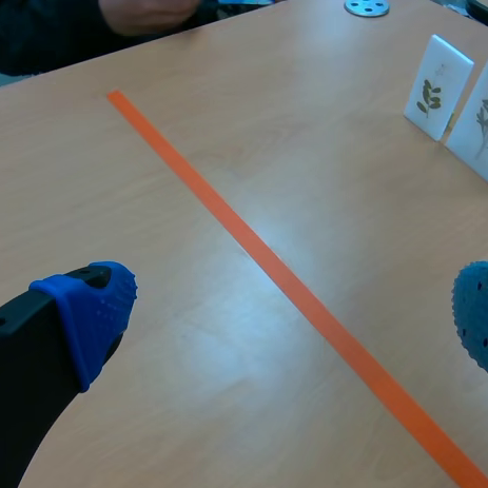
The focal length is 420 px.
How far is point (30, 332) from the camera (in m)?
0.075
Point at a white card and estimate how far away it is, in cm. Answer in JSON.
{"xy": [444, 71], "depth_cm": 43.7}
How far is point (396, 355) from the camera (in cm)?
32.1
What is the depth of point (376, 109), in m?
0.489
